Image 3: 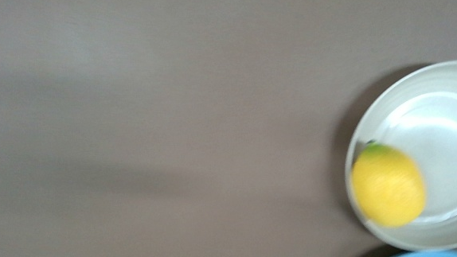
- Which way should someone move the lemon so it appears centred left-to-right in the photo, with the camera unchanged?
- Left
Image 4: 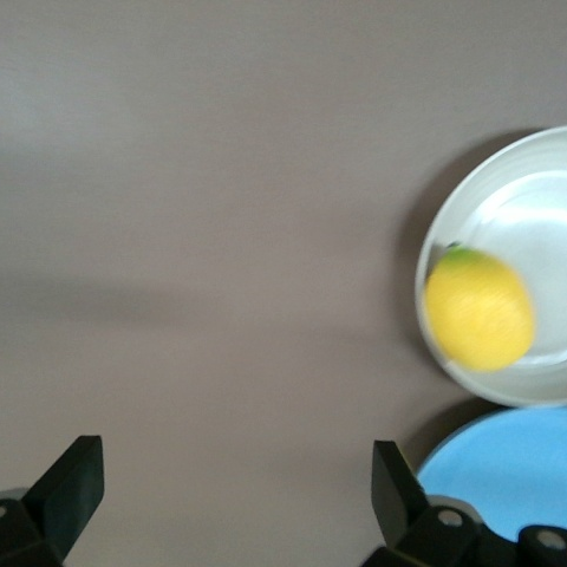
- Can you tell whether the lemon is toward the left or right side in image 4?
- Right
